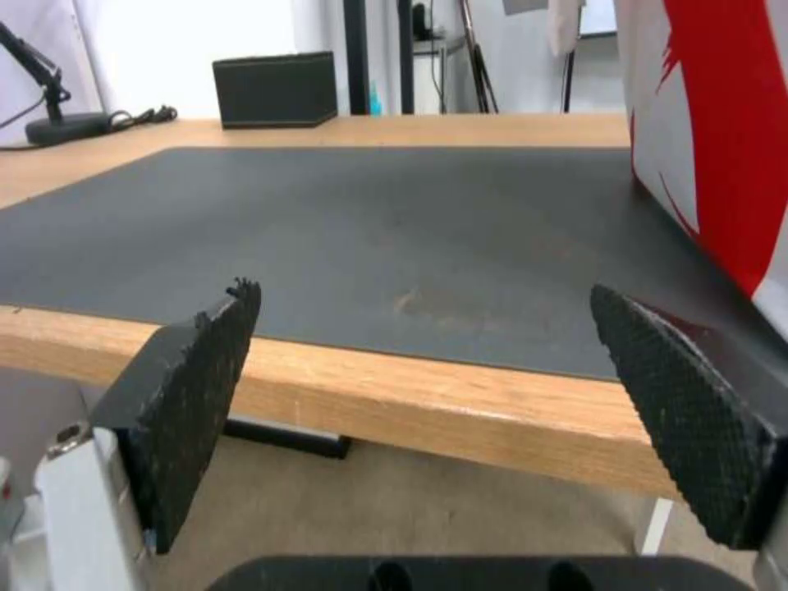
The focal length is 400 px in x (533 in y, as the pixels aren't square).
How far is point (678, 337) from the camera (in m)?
0.094
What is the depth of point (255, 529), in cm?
108.7
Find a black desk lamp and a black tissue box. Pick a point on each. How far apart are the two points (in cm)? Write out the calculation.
Black desk lamp: pixel (61, 128), depth ≈ 78.1 cm
Black tissue box: pixel (277, 91), depth ≈ 73.5 cm
Gap across the image ≈ 43.9 cm
Depth gap = 78.1 - 73.5 = 4.6 cm
Total distance = sqrt(gap across the image^2 + depth gap^2) = sqrt(43.9^2 + 4.6^2) = 44.1 cm
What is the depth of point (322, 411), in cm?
23.9
